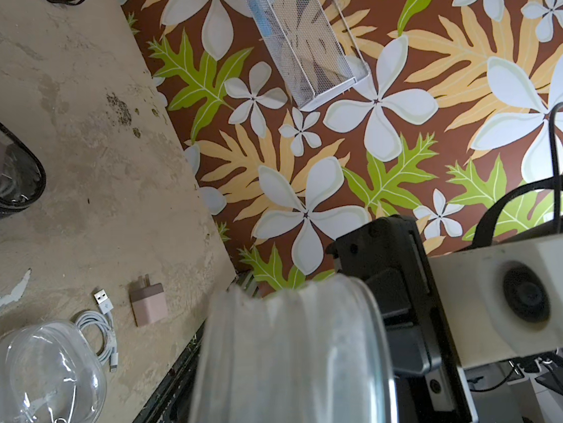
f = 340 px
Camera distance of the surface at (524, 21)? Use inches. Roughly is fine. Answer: 24
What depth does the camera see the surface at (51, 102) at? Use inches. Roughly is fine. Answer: 17
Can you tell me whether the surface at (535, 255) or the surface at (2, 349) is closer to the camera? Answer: surface at (535, 255)
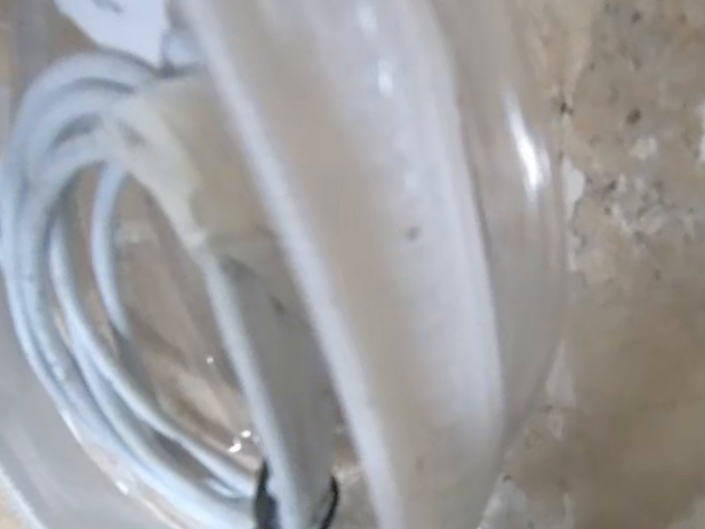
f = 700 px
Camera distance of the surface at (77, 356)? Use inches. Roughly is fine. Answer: 5
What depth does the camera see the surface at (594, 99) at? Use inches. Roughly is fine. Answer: 3
